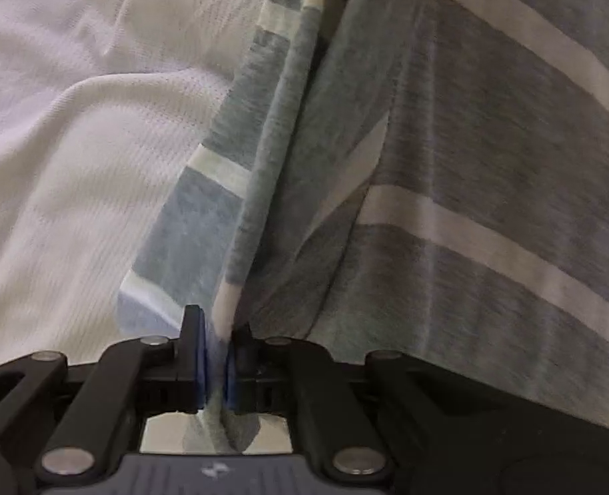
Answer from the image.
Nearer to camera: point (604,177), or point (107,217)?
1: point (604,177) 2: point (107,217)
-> 1
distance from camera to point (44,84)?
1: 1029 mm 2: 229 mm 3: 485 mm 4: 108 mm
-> 2
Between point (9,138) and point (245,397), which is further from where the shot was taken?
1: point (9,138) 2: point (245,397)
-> 1
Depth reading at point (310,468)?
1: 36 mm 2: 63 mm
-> 2
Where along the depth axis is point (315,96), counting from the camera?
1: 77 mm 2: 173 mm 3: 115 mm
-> 3
